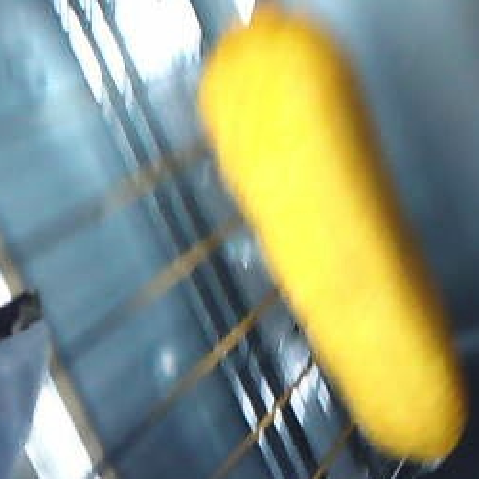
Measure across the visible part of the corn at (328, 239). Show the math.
True span ≈ 3.7 cm
Opposite edges: (266, 264), (398, 213)
Span in pixels = √((398 - 266)² + (264 - 213)²) = 142 px
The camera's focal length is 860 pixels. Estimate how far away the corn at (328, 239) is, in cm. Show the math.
Distance = focal length × true span / span in pixels = 860 × 3.7 / 142 = 22.4 cm
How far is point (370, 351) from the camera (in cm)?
22.4
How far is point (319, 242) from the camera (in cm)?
21.5
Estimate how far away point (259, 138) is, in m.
0.211
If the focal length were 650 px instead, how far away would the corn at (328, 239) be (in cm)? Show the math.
Distance = focal length × true span / span in pixels = 650 × 3.7 / 142 = 16.9 cm
